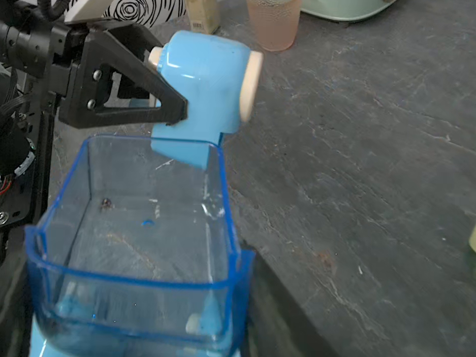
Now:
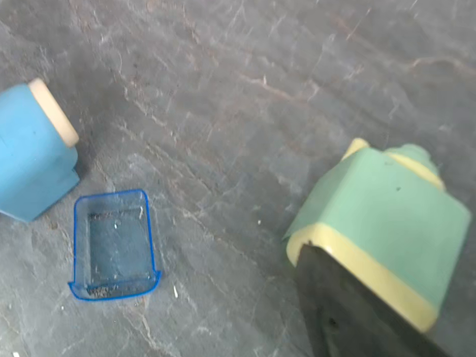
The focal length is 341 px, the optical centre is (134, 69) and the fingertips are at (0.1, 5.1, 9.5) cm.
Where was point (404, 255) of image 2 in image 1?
out of view
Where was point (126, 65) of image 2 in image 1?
[313, 114]
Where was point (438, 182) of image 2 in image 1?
out of view
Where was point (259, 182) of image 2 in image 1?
[444, 210]
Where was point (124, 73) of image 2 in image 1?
[312, 120]
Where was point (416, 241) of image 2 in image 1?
out of view
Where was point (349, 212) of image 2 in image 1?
out of view
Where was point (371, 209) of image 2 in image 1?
out of view
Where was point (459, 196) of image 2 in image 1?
out of view
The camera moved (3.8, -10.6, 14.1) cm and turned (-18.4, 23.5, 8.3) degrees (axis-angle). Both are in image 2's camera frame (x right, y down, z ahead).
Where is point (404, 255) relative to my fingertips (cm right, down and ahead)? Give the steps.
In image 1: out of view, so can't triangulate
Depth ~ 15.3 cm
Right of the camera ~ 12.2 cm
Down from the camera ~ 7.8 cm
From the fingertips = (right, down, depth) - fingertips = (12.2, 7.8, 15.3) - (0.1, 5.1, 9.5) = (12.1, 2.7, 5.8) cm
Between the fingers? no
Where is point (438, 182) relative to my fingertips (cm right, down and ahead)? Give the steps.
In image 1: out of view, so can't triangulate
Depth ~ 17.1 cm
Right of the camera ~ 15.3 cm
Down from the camera ~ 5.3 cm
From the fingertips = (right, down, depth) - fingertips = (15.3, 5.3, 17.1) - (0.1, 5.1, 9.5) = (15.2, 0.2, 7.6) cm
Between the fingers? no
